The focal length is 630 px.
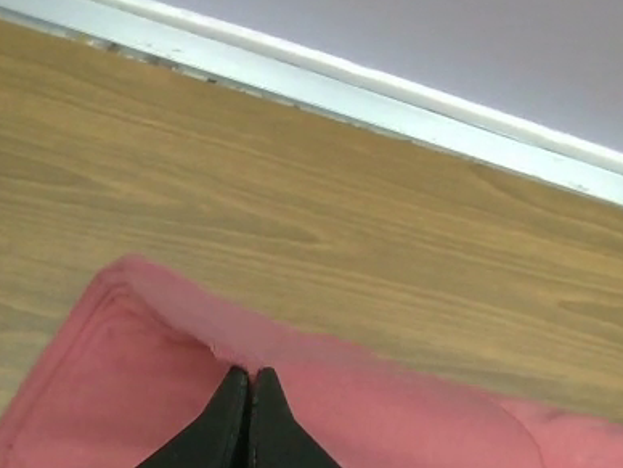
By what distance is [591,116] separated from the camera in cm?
38.8

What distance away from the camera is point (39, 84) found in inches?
13.20

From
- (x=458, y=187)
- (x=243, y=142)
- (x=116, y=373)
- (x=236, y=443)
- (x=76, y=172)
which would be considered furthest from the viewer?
(x=458, y=187)

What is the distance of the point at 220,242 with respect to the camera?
0.335 metres

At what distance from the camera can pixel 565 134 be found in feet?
1.329

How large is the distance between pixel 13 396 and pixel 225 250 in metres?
0.128

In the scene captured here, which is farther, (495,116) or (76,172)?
(495,116)

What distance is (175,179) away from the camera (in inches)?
13.33

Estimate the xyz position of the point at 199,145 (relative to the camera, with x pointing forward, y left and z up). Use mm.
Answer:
(347, 61, 48)

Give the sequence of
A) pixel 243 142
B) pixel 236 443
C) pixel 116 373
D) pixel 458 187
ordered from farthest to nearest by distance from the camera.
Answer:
pixel 458 187 > pixel 243 142 > pixel 116 373 > pixel 236 443

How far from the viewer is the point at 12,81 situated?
332 millimetres

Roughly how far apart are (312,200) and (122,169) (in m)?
0.103

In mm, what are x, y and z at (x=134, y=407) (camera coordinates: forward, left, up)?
(290, 85, -83)

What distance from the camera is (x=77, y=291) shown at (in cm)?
31.0

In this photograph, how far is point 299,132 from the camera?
363 mm

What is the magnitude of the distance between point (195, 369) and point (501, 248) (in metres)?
0.192

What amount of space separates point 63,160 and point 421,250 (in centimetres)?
20.1

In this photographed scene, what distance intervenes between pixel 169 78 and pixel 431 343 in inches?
8.09

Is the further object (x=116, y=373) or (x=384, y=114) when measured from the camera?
(x=384, y=114)

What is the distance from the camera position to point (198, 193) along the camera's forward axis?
33.9 centimetres

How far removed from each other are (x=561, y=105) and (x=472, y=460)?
8.34 inches

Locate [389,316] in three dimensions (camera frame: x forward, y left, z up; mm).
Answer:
(346, -42, -45)
